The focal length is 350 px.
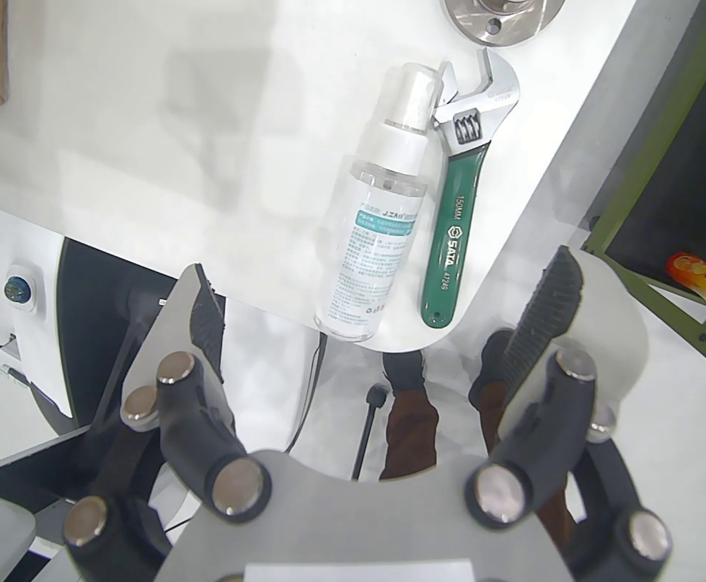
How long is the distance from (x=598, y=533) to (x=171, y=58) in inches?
9.80

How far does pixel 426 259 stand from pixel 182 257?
0.513 feet

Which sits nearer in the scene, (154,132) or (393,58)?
(393,58)

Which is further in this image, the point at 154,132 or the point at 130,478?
the point at 154,132

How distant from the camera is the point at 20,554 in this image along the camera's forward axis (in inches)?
14.30

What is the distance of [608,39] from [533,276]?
2.571 feet

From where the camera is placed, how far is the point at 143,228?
0.733ft

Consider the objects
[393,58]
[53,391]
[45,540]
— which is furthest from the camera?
[53,391]

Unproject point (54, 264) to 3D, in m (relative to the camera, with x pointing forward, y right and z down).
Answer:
(0.564, -0.481, -0.042)

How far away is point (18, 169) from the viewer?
0.216 metres

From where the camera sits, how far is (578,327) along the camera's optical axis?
3.15 inches

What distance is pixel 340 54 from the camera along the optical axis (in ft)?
0.528

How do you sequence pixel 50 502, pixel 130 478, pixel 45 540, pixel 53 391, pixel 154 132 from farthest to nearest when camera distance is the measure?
pixel 53 391 > pixel 50 502 > pixel 45 540 > pixel 154 132 > pixel 130 478

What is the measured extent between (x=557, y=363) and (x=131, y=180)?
0.786ft

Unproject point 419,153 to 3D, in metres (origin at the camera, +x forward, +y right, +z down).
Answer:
(0.155, 0.029, -0.063)

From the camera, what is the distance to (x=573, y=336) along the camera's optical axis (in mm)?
80

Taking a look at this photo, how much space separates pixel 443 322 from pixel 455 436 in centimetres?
105.0

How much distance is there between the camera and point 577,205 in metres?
0.744

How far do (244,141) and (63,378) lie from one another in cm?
75.2

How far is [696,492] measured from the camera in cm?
115.1

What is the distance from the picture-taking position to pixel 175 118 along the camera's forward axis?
0.188 metres

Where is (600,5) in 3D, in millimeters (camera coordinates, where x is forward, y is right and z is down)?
(132, 114, -131)
